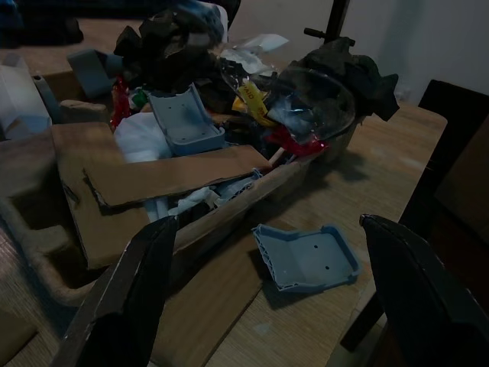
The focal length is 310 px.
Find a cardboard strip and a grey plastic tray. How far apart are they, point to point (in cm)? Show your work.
Cardboard strip: pixel (133, 183), depth ≈ 18.3 cm
Grey plastic tray: pixel (306, 261), depth ≈ 22.7 cm
Gap in the image plane ≈ 12.6 cm
Depth gap = 22.7 − 18.3 = 4.4 cm
Total distance = √(gap in the image plane² + depth gap²) = √(12.6² + 4.4²) = 13.3 cm
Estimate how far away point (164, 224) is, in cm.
9.7
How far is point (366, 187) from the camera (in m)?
0.33
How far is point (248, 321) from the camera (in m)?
0.18
